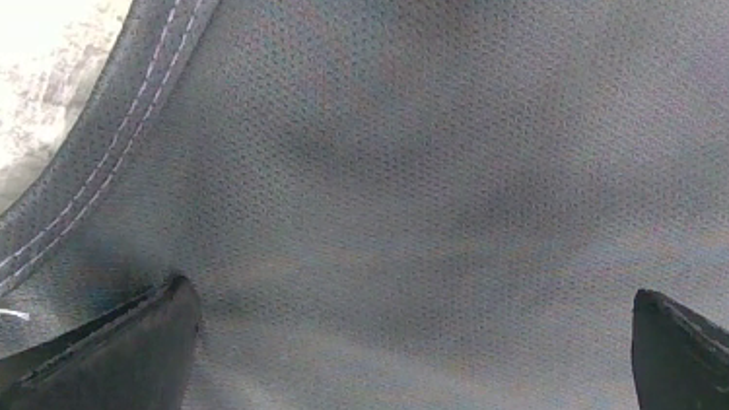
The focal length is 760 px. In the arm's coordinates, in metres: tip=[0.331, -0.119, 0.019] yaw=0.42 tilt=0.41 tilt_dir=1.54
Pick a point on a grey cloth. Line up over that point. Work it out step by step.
Grey cloth: pixel (584, 24)
Where the gripper would land: (404, 280)
Gap right in the image ≈ 0.033 m
Gap up in the image ≈ 0.052 m
Image right, in the arm's axes = (cos(yaw), sin(yaw)) = (cos(0.42), sin(0.42)) = (0.913, 0.408)
Image up, in the arm's axes = (-sin(yaw), cos(yaw)) = (-0.408, 0.913)
Move = gap right × image right + gap up × image up = 0.033 × (0.913, 0.408) + 0.052 × (-0.408, 0.913) = (0.009, 0.061) m
Target = tip + move = (0.331, -0.119) + (0.009, 0.061) = (0.340, -0.058) m
Distance to move = √(0.009² + 0.061²) = 0.062 m
Lined up before moving (within 0.02 m)? 0.062 ≥ 0.02, so no
